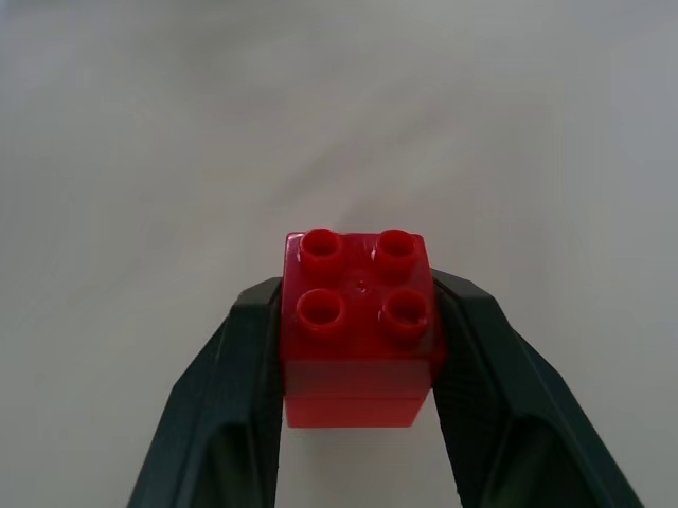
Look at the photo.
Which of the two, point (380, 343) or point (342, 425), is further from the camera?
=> Point (342, 425).
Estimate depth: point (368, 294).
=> 79 millimetres.
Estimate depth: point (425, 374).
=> 78 millimetres.
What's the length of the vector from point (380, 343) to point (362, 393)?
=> 16 millimetres.
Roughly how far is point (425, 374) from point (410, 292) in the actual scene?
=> 16 millimetres.
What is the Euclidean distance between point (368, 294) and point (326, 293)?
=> 9 millimetres.
